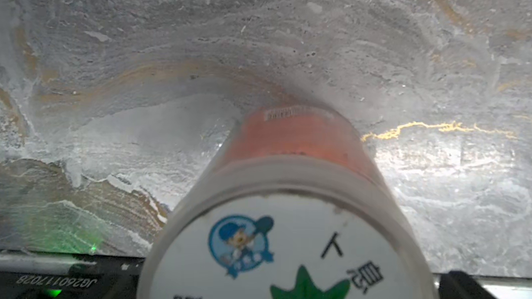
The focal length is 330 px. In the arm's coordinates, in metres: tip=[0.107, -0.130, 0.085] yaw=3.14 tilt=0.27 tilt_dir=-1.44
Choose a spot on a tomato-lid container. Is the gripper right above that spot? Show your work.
Tomato-lid container: pixel (298, 236)
Where the gripper would land: (286, 293)
Gap right in the picture ≈ 0.003 m
Gap up in the picture ≈ 0.023 m
Picture right, in the arm's axes = (cos(yaw), sin(yaw)) = (cos(3.14), sin(3.14)) = (-1.000, 0.002)
Picture up, in the arm's axes = (-sin(yaw), cos(yaw)) = (-0.002, -1.000)
Move = gap right · picture right + gap up · picture up = 0.003 · (-1.000, 0.002) + 0.023 · (-0.002, -1.000) = (-0.003, -0.023) m
New position = tip + move = (0.107, -0.130) + (-0.003, -0.023) = (0.104, -0.153) m
Length of the move = √((-0.003)² + (-0.023)²) = 0.023 m
Lined up (within 0.02 m)? 0.023 ≥ 0.02, so no
